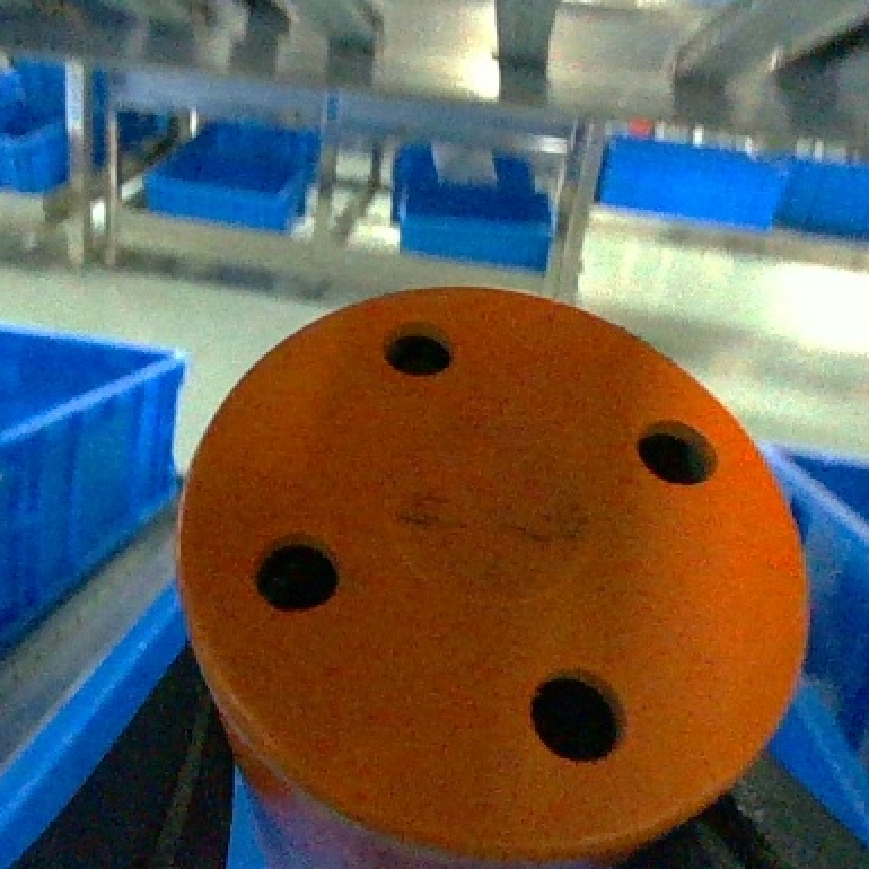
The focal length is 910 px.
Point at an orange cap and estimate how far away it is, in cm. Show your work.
Position in the image: (495, 594)
Endpoints: (335, 313), (618, 858)
Size in pixels = sqrt((618 - 335)**2 + (858 - 313)**2) = 614 px
Actual size ~ 4.6 cm
Distance from the camera = focal length * actual size / size in pixels = 910 * 4.6 / 614 = 6.8 cm
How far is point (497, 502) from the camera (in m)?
0.066
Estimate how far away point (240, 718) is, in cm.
6.4
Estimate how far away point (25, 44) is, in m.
0.759
